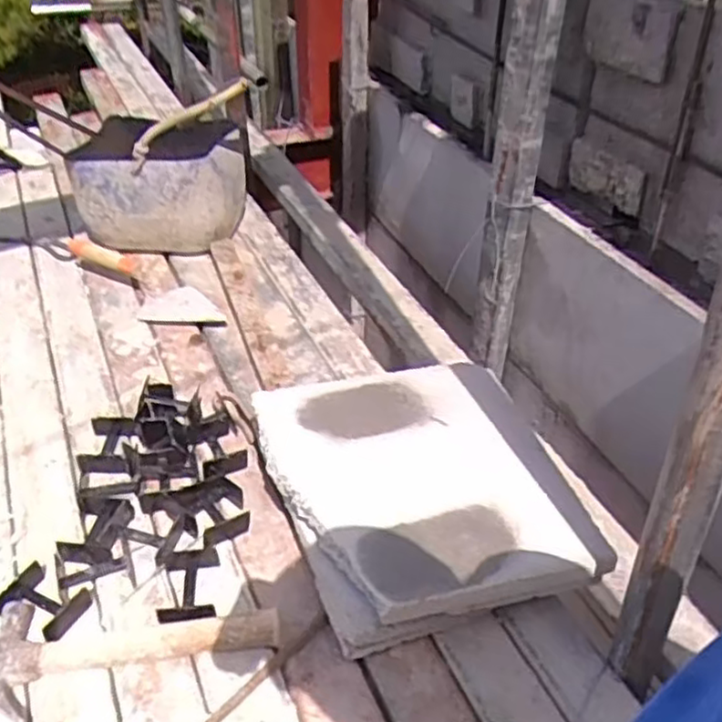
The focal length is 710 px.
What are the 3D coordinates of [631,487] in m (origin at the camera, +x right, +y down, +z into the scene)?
(0.491, 0.229, 1.294)

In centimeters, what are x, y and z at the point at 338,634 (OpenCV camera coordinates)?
(-2.3, 28.2, 73.6)

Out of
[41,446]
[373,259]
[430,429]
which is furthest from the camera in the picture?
[373,259]

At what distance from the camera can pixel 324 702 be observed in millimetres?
726

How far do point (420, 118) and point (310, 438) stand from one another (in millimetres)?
1159

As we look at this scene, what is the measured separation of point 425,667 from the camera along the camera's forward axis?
75.4cm

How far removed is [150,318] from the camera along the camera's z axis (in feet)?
4.222

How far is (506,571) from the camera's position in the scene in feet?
2.365

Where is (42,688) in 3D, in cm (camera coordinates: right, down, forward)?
(-32.5, 33.5, 72.7)

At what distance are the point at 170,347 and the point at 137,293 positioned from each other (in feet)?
0.665

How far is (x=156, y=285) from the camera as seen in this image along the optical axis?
1.384m

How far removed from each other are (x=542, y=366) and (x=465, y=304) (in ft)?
0.914

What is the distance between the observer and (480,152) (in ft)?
5.575

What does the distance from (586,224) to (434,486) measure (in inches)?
26.94

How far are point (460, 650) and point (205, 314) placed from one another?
770mm

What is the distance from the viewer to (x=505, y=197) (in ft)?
4.453

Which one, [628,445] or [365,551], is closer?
[365,551]

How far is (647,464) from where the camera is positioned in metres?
1.288

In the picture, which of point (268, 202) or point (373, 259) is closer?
point (373, 259)

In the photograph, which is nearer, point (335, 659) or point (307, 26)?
point (335, 659)

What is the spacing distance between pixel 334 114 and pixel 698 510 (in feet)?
6.424

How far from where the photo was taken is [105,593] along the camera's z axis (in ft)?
2.698

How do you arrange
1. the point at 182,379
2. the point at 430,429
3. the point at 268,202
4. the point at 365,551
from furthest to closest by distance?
the point at 268,202 → the point at 182,379 → the point at 430,429 → the point at 365,551
